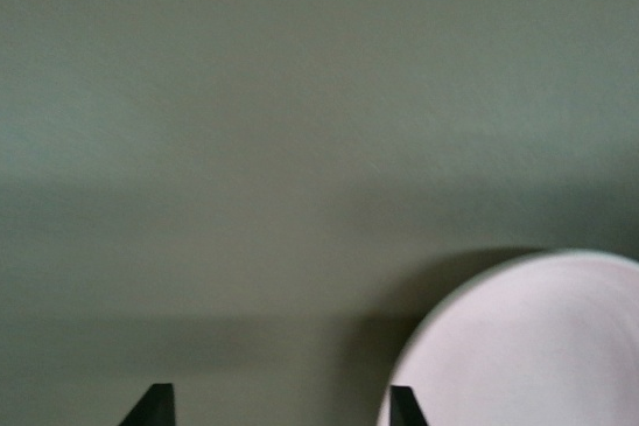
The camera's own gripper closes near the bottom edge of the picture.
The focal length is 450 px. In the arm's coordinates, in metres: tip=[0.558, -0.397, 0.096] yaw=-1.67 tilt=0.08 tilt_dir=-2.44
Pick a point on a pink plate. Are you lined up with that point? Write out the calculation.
Pink plate: at (547, 360)
Going straight down, the gripper lands at: (281, 333)
Error right in the image ≈ 0.155 m
Error up in the image ≈ -0.020 m
Image right, in the arm's axes = (cos(yaw), sin(yaw)) = (cos(-1.67), sin(-1.67)) = (-0.099, -0.995)
Image up, in the arm's axes = (-sin(yaw), cos(yaw)) = (0.995, -0.099)
Move = error right * image right + error up * image up = 0.155 * (-0.099, -0.995) + (-0.020) * (0.995, -0.099) = (-0.035, -0.152) m
Goal = tip + move = (0.558, -0.397) + (-0.035, -0.152) = (0.523, -0.549) m
Length of the move = sqrt((-0.035)^2 + (-0.152)^2) = 0.156 m
Lined up (within 0.02 m)? 0.156 >= 0.02, so no
